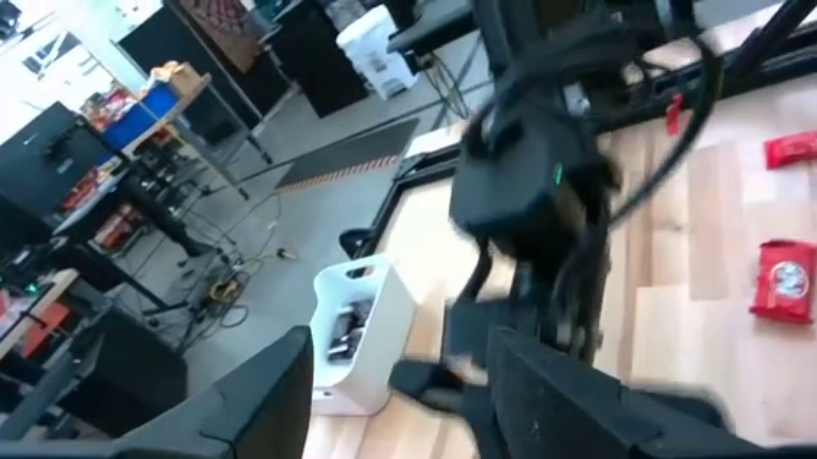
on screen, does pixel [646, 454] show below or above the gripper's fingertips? Below
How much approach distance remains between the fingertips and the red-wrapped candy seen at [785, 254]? 0.263 m
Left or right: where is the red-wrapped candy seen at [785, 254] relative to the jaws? Right
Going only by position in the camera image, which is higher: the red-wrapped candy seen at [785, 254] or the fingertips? The red-wrapped candy seen at [785, 254]
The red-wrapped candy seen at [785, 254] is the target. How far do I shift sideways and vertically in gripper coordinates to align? Right: 0.338 m; down: 0.067 m
